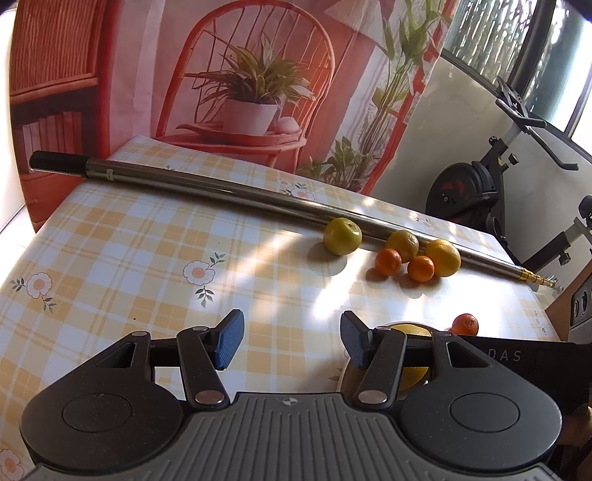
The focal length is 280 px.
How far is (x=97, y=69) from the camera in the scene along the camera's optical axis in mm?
308

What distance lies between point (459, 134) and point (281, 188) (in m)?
1.436

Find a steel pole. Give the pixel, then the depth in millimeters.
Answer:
(207, 187), 331 millimeters

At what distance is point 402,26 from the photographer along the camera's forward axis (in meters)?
0.577

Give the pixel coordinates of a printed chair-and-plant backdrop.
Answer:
(244, 85)

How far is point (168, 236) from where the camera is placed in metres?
0.278

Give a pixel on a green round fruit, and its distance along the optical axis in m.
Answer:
(342,236), 0.318 m

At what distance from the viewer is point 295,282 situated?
289mm

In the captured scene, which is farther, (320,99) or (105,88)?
(320,99)

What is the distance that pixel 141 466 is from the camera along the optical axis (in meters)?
0.035

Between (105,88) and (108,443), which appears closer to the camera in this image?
(108,443)

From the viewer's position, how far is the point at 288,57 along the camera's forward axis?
0.513 m

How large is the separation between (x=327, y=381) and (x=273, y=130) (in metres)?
0.600

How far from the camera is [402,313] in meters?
0.302

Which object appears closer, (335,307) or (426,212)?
(335,307)

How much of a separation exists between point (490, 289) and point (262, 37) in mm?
665

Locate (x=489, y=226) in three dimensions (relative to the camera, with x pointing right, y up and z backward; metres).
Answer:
(0.729, 0.089, -0.820)

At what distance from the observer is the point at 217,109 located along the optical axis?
52.8 centimetres

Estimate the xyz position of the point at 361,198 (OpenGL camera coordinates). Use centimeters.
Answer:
(13.0, 9.5, -49.4)

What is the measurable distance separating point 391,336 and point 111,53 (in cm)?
54.2
